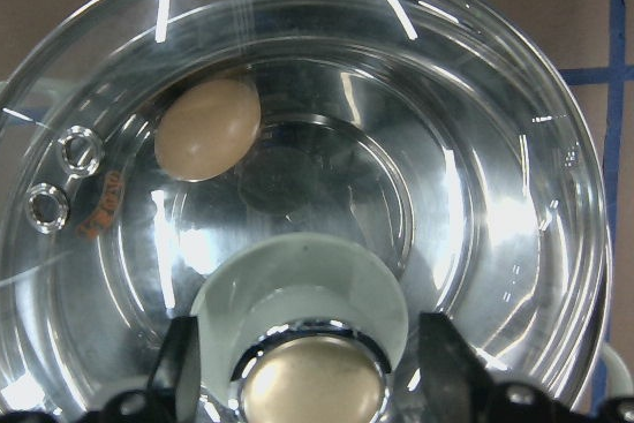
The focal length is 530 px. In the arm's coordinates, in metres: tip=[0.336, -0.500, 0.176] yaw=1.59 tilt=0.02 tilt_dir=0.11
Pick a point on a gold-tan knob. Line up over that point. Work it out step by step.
Gold-tan knob: pixel (314, 391)
Going straight down, the gripper lands at: (308, 343)
Offset right in the picture ≈ 0.000 m
Offset up in the picture ≈ -0.004 m
Picture right, in the arm's axes = (cos(yaw), sin(yaw)) = (cos(1.59), sin(1.59)) = (-0.019, 1.000)
Picture up, in the arm's axes = (-sin(yaw), cos(yaw)) = (-1.000, -0.019)
Move = offset right × picture right + offset up × picture up = 0.000 × (-0.019, 1.000) + (-0.004) × (-1.000, -0.019) = (0.004, 0.000) m
Target = tip + move = (0.336, -0.500) + (0.004, 0.000) = (0.340, -0.500) m
Distance to move = √(0.004² + 0.000²) = 0.004 m
Already lined up (within 0.02 m)? 0.004 < 0.02, so yes
